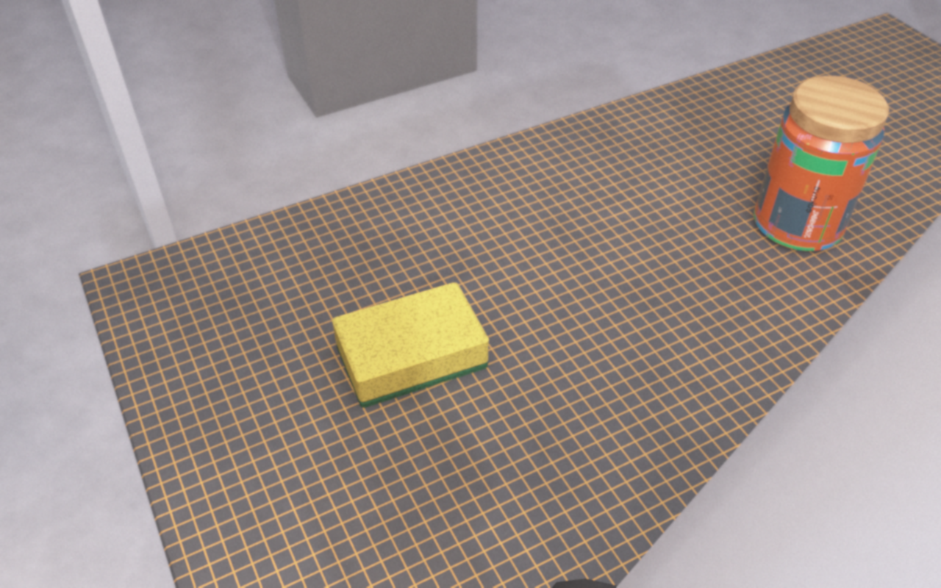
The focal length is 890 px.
1. Can you estimate how far the jar seen at (820,162) is from the sponge seen at (410,344)?
A: 17 cm B: 32 cm
B
2. Let me know the depth of the sponge seen at (410,344).
A: 59 cm B: 106 cm
A
3. the surface at (48,137) further than 90 cm from cam
A: No B: Yes
B
4. distance from camera to the surface at (899,561)?
A: 7 cm B: 12 cm C: 34 cm D: 20 cm
B
5. What depth would a depth sensor at the camera report for the jar seen at (820,162)?
A: 63 cm B: 106 cm
A
